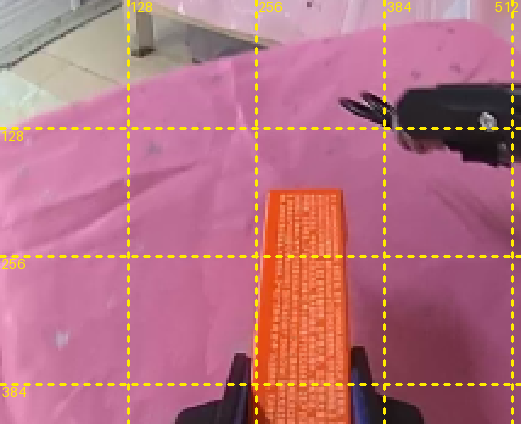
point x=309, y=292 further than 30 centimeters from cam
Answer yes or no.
no
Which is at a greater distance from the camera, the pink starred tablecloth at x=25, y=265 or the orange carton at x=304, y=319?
the pink starred tablecloth
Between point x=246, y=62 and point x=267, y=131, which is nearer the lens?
point x=267, y=131
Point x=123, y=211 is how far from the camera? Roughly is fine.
~22 centimeters
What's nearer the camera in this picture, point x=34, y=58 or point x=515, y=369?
point x=515, y=369
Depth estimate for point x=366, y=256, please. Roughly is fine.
~20 centimeters
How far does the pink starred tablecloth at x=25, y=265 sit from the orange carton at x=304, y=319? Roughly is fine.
~15 centimeters
